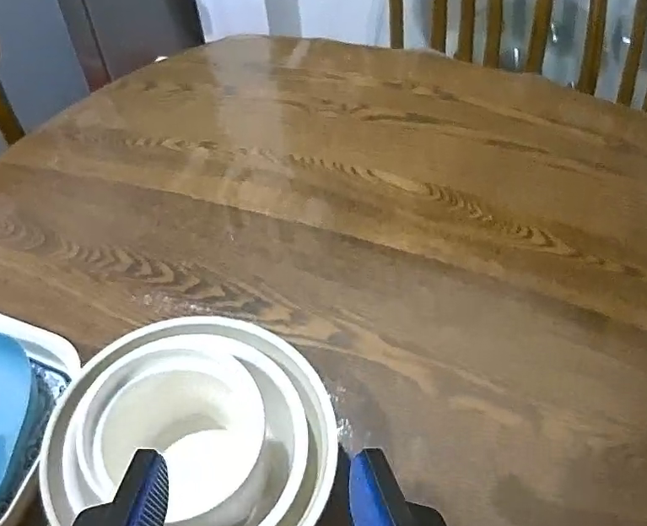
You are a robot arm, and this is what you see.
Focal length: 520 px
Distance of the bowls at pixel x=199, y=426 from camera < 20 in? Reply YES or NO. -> YES
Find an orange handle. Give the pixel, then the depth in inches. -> I can't spot any orange handle.
